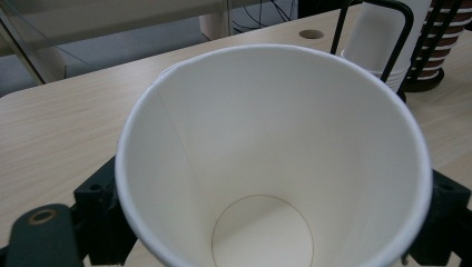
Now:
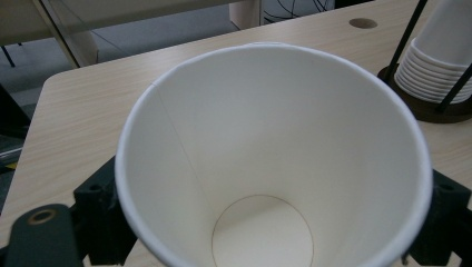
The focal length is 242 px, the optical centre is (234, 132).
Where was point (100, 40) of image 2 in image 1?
[67, 56]
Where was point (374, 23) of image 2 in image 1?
[321, 34]
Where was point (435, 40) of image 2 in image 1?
[357, 50]
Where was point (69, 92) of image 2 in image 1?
[23, 112]
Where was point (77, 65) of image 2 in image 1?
[42, 81]
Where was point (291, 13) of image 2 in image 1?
[258, 24]
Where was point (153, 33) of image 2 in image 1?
[123, 47]
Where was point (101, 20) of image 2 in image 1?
[67, 36]
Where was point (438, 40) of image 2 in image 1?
[359, 50]
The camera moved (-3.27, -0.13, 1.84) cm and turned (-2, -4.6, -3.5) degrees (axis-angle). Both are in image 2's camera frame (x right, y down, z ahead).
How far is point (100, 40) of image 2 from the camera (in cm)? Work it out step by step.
In image 1: (67, 56)
Lens distortion: small
Corrected for the turn = (67, 56) rotated by (2, 4.6, 3.5) degrees = (97, 41)
Parallax in x = 97 - 100 = -3 px, too small to triangulate
Depth ≈ 204.4 cm
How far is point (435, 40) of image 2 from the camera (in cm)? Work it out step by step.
In image 1: (357, 50)
Lens distortion: small
Corrected for the turn = (357, 50) rotated by (2, 4.6, 3.5) degrees = (390, 45)
Parallax in x = 390 - 435 = -45 px
Pixels from centre = 390 - 234 = 156 px
Depth = (focal length · move right - pixels from centre · move ahead) / parallax = (242 · (-3.27) - 156 · 1.84) / (-45) = (-791.34 - 287.04) / (-45) = -1078.38 / (-45) = 24.0 cm
